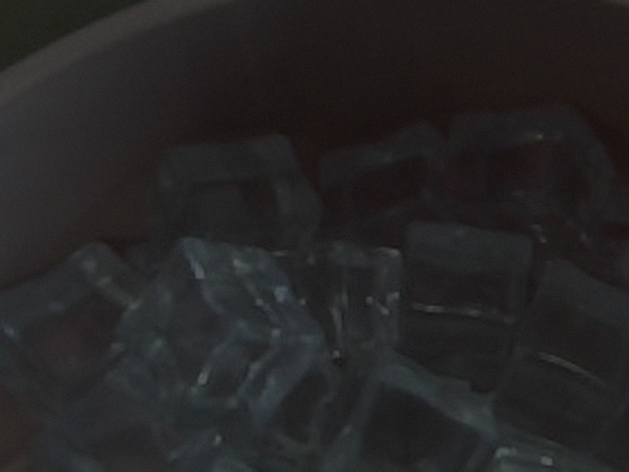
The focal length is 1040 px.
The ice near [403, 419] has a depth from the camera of 174 mm.
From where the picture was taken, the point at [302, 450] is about 176 mm away.
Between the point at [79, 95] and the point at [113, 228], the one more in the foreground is the point at [79, 95].
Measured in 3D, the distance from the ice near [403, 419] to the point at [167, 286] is 44 mm.
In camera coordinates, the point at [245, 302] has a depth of 174 mm.
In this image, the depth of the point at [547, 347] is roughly 179 mm.
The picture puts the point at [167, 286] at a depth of 175 mm.
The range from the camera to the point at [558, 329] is 179 mm.
